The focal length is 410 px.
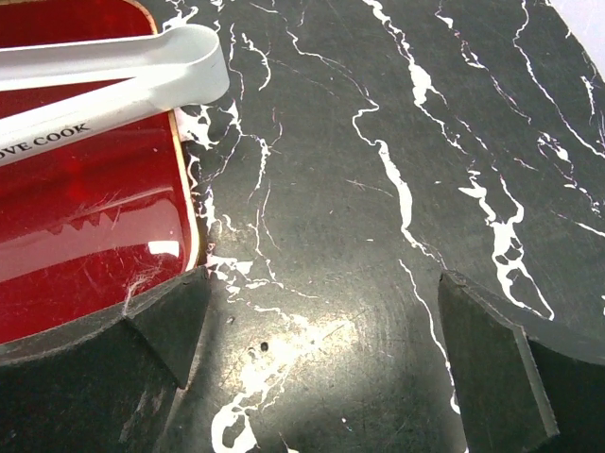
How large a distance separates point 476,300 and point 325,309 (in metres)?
0.08

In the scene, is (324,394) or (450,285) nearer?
(450,285)

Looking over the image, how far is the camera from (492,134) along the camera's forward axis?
0.21 m

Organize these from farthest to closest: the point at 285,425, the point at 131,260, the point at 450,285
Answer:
1. the point at 131,260
2. the point at 285,425
3. the point at 450,285

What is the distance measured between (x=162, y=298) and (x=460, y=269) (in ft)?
0.41

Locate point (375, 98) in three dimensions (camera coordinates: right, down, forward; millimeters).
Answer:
(39, -68, 215)

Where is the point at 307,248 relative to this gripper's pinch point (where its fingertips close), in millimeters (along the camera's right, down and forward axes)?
(-4, -9, 33)

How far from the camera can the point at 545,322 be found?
3.51 inches

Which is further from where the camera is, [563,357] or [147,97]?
[147,97]

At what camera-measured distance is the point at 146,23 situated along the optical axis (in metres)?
0.20

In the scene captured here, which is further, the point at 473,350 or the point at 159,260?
the point at 159,260

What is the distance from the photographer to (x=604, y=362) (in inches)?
2.22

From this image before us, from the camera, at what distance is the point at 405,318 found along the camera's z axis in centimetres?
17.0

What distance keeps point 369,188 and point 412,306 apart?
0.06m

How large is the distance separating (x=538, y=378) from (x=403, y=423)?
9.6cm

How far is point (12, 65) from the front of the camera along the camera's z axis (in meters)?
0.18

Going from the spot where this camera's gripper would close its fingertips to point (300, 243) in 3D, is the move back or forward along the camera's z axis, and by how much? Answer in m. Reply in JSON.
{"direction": "forward", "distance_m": 0.033}

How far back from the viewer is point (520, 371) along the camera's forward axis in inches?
3.08

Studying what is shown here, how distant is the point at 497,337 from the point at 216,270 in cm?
11.9

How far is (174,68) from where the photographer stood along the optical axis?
0.552 ft

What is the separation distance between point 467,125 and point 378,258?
9.1 cm

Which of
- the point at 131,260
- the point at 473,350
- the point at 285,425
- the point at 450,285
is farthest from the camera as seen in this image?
the point at 131,260

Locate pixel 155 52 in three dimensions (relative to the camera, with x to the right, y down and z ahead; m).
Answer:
(-0.061, -0.073, 0.178)

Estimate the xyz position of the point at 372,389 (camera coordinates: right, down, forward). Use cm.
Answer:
(2.8, 6.5, 15.9)

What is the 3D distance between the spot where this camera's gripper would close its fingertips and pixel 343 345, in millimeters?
35

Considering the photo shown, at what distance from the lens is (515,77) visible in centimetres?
22.4

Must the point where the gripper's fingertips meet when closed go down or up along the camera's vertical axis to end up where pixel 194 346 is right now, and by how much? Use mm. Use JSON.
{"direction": "down", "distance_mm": 21}
